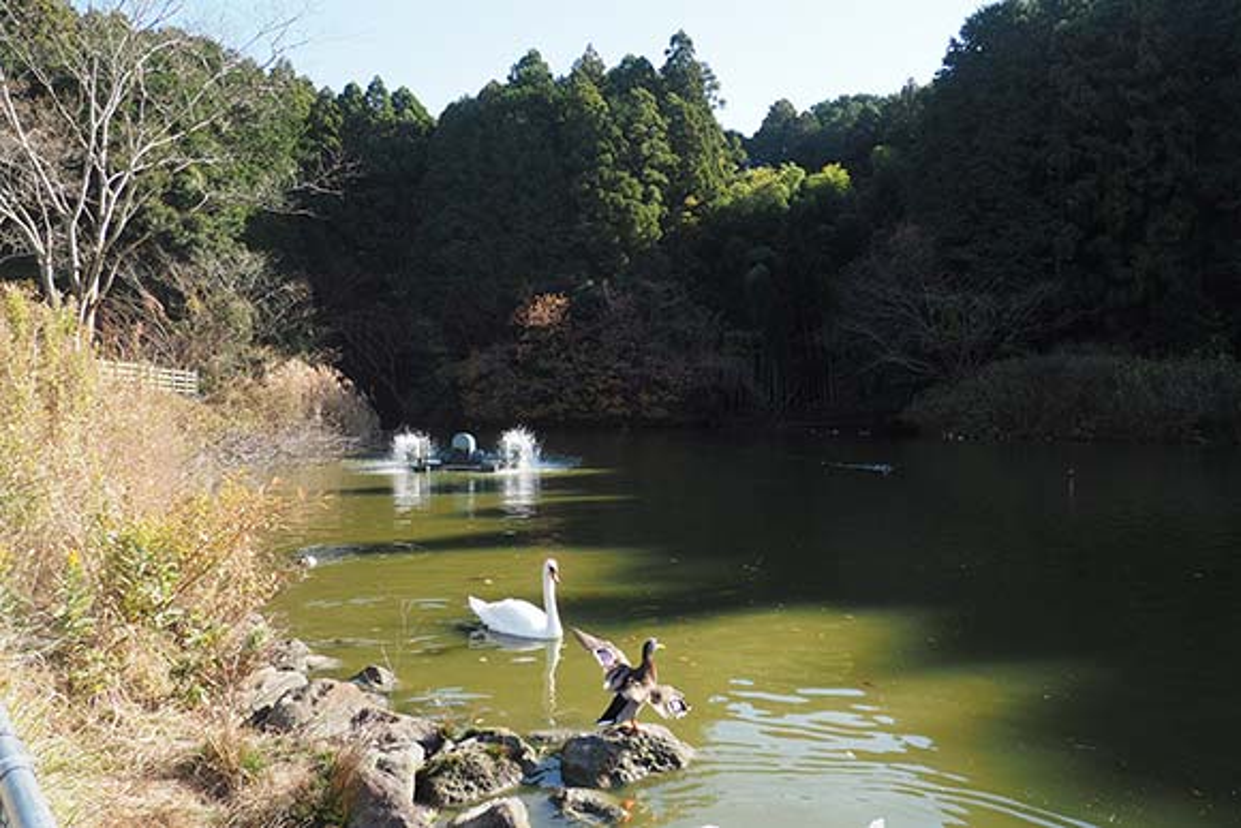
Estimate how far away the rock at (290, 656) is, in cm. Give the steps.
Opposite edges: (271, 655), (309, 655)
True size: about 24.9 cm
Size in pixels = 309 - 271 = 38 px
Focal length: about 1140 px
Depth = focal length * true size / size in pixels = 1140 * 24.9 / 38 = 747.0 cm
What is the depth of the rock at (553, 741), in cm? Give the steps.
Opposite edges: (526, 736), (581, 732)
True size: about 29.1 cm
Size in pixels = sqrt((581 - 526)^2 + (736 - 732)^2) = 55 px
Depth = focal length * true size / size in pixels = 1140 * 29.1 / 55 = 603.2 cm
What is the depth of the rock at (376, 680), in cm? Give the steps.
Opposite edges: (354, 674), (393, 688)
True size: about 25.7 cm
Size in pixels = sqrt((393 - 354)^2 + (688 - 674)^2) = 41 px
Depth = focal length * true size / size in pixels = 1140 * 25.7 / 41 = 714.6 cm
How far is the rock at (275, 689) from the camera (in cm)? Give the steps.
Opposite edges: (239, 709), (304, 673)
True size: about 40.9 cm
Size in pixels = sqrt((304 - 239)^2 + (709 - 673)^2) = 74 px
Depth = focal length * true size / size in pixels = 1140 * 40.9 / 74 = 630.1 cm
